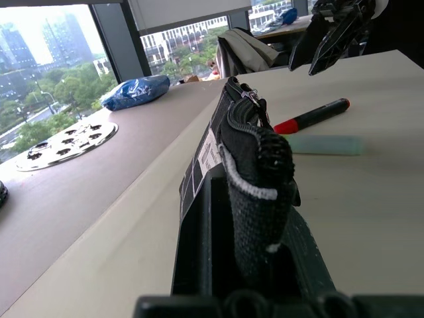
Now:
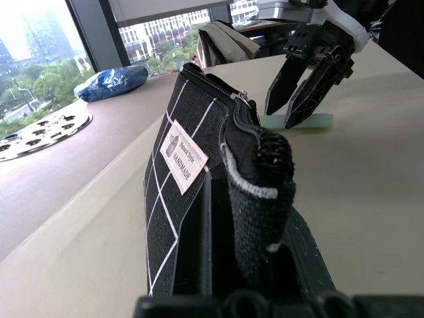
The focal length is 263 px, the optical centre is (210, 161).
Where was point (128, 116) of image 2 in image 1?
[153, 126]
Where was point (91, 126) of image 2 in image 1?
[117, 136]
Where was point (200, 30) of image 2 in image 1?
[219, 37]
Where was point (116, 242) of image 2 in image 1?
[154, 261]
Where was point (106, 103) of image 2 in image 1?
[130, 113]
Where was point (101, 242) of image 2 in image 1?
[138, 260]
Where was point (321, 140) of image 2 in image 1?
[352, 160]
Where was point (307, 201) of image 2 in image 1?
[342, 227]
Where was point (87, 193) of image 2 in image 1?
[119, 208]
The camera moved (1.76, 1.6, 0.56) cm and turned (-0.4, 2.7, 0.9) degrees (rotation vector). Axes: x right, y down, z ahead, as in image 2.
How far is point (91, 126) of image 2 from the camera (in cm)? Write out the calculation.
In image 1: (117, 136)
Lens distortion: small
Without the rotation = (117, 136) rotated by (0.4, -2.7, -0.9) degrees = (102, 135)
Disparity in x = 102 - 91 = 11 px
Pixels from centre = 102 - 210 = -108 px
Depth = (focal length × move right - pixels from centre × move ahead) / disparity = (263 × 1.76 - (-108) × 0.56) / 11 = (462.88 - (-60.48)) / 11 = 523.36 / 11 = 47.6 cm
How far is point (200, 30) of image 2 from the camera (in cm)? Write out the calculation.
In image 1: (219, 37)
Lens distortion: small
Without the rotation = (219, 37) rotated by (0.4, -2.7, -0.9) degrees = (205, 35)
Disparity in x = 205 - 200 = 5 px, too small to triangulate
Depth ≈ 84.2 cm
